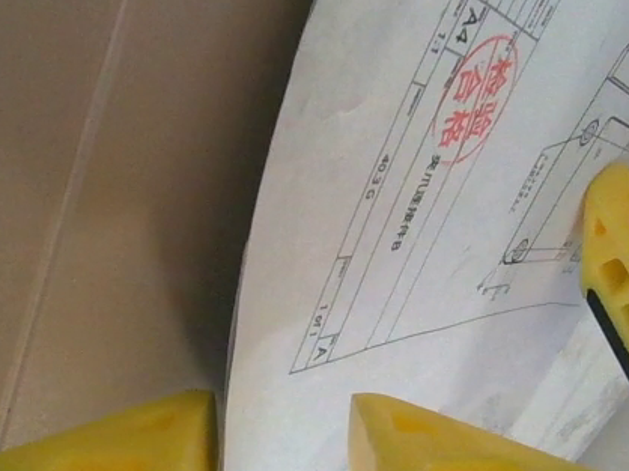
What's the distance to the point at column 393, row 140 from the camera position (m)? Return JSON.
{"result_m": 0.102}
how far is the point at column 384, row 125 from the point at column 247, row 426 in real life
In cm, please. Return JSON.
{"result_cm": 6.6}
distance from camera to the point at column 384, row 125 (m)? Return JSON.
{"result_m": 0.098}
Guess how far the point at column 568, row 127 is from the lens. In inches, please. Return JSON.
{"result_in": 5.7}
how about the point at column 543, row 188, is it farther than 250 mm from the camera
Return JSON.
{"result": false}
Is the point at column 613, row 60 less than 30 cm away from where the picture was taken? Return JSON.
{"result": true}
